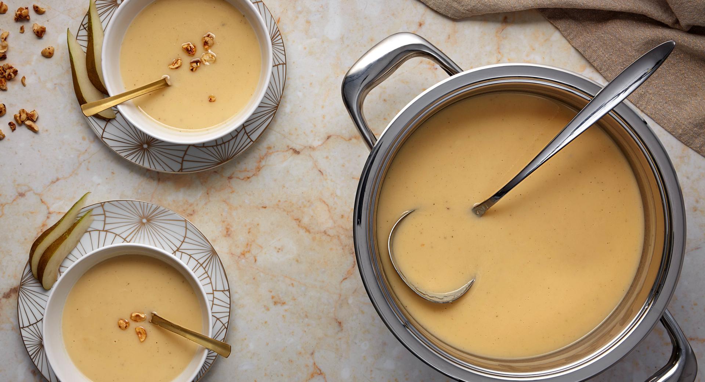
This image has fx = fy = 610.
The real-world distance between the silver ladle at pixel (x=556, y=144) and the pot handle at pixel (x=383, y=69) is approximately 5.2 inches.
